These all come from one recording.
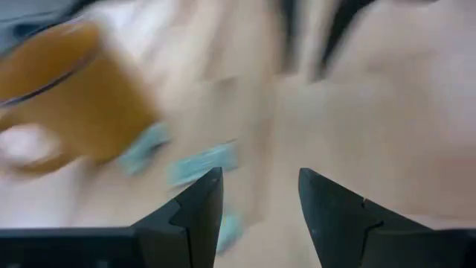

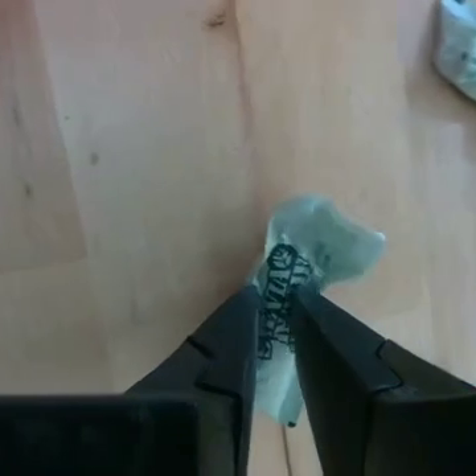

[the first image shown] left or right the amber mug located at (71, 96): Left.
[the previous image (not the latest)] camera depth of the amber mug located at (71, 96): 18 cm.
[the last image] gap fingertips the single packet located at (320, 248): 2 cm.
